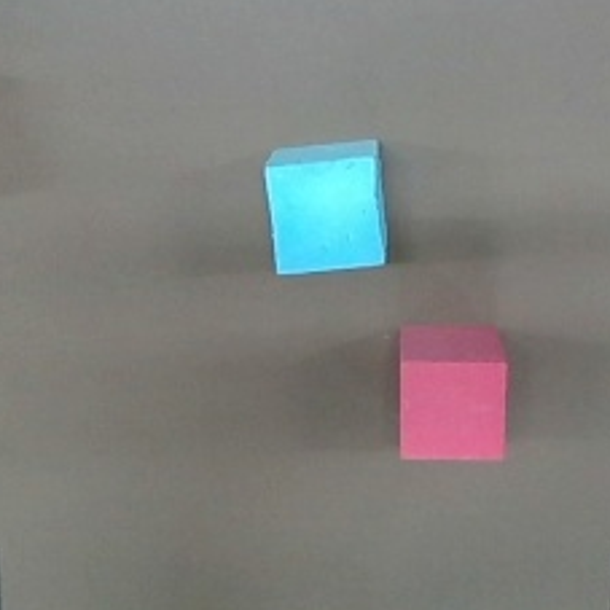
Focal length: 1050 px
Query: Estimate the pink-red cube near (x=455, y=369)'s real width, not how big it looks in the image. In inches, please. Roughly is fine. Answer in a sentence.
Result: The pink-red cube near (x=455, y=369) is roughly 2 inches across.
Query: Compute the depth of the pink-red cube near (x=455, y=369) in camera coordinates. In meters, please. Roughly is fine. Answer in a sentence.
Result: The range from the camera to the pink-red cube near (x=455, y=369) is 0.57 meters.
